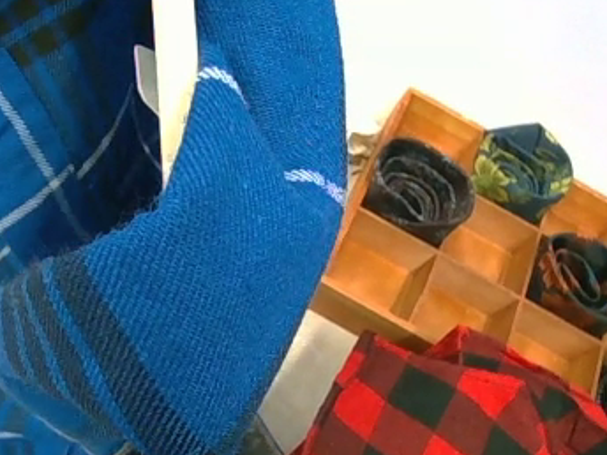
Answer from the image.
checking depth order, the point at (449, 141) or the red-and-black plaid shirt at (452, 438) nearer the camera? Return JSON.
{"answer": "red-and-black plaid shirt at (452, 438)"}
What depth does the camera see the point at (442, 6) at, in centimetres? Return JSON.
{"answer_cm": 77.7}
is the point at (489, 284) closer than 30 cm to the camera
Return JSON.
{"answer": false}
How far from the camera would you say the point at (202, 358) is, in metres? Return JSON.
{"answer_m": 0.089}
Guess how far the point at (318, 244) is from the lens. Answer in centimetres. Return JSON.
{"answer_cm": 10.8}
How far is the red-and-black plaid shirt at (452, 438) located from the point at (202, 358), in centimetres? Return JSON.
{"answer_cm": 42.2}
